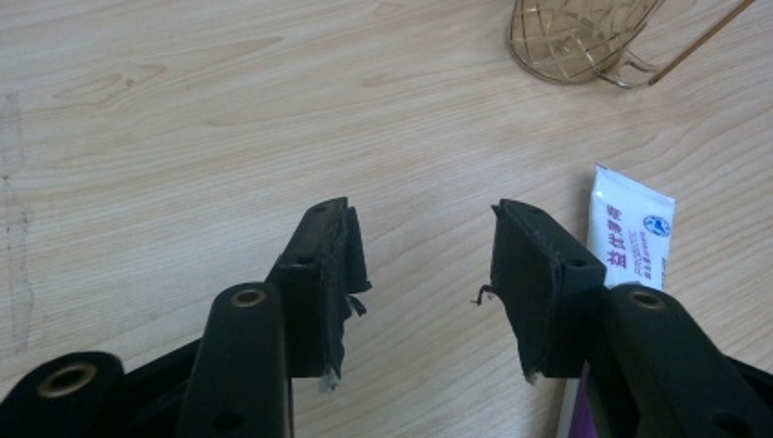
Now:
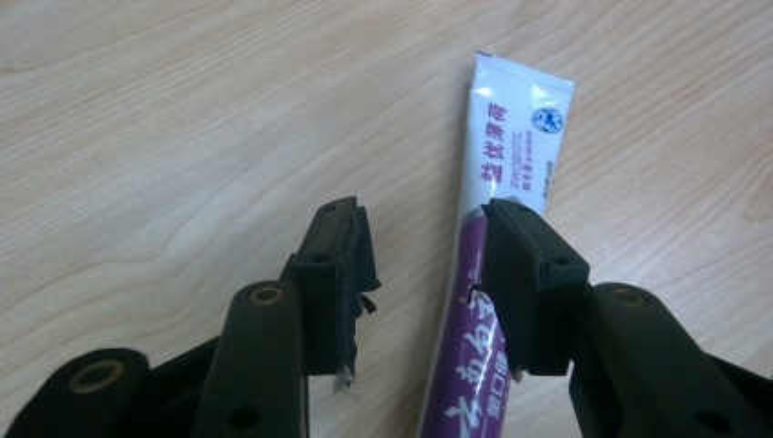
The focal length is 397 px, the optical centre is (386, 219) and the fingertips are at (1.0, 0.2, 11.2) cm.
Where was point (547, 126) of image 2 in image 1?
[657, 230]
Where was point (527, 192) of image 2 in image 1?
[649, 280]
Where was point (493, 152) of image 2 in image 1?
[616, 243]
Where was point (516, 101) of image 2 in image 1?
[629, 207]
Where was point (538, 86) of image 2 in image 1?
[645, 198]
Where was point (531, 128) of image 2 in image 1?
[643, 230]
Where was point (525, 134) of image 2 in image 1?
[640, 233]
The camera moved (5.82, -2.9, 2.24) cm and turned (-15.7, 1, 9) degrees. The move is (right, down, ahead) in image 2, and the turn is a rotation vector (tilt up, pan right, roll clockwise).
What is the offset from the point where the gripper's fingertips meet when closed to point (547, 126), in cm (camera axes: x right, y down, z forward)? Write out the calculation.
In image 1: (657, 230)
Lens distortion: small
With the camera's turn undone = (657, 230) rotated by (15.7, -1, -9) degrees = (649, 76)
Parallax in x = 649 − 547 = 102 px
Pixels from centre = 649 − 386 = 263 px
Depth = (focal length × move right − pixels from centre × move ahead) ÷ parallax = (397 × 5.82 − 263 × 2.24) ÷ 102 = (2310.54 − 589.12) ÷ 102 = 1721.42 ÷ 102 = 16.9 cm
Right of the camera = (x − centre x) × depth ÷ focal length = (547 − 386) × 16.9 ÷ 397 = 6.9 cm
Down from the camera = (y − centre y) × depth ÷ focal length = (126 − 219) × 16.9 ÷ 397 = -4.0 cm
From the fingertips = (right, down, depth) − fingertips = (6.9, -4.0, 16.9) − (1.0, 0.2, 11.2) = (5.9, -4.2, 5.7) cm
If I closed now, would that point be between the fingertips? no
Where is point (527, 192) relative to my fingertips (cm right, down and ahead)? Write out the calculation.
In image 1: (649, 280)
Lens distortion: small
With the camera's turn undone = (649, 280) rotated by (15.7, -1, -9) degrees = (639, 129)
Parallax in x = 639 − 527 = 112 px
Pixels from centre = 639 − 386 = 253 px
Depth = (focal length × move right − pixels from centre × move ahead) ÷ parallax = (397 × 5.82 − 253 × 2.24) ÷ 112 = (2310.54 − 566.72) ÷ 112 = 1743.82 ÷ 112 = 15.6 cm
Right of the camera = (x − centre x) × depth ÷ focal length = (527 − 386) × 15.6 ÷ 397 = 5.5 cm
Down from the camera = (y − centre y) × depth ÷ focal length = (192 − 219) × 15.6 ÷ 397 = -1.1 cm
From the fingertips = (right, down, depth) − fingertips = (5.5, -1.1, 15.6) − (1.0, 0.2, 11.2) = (4.5, -1.3, 4.4) cm
If I closed now, would that point be between the fingertips? no
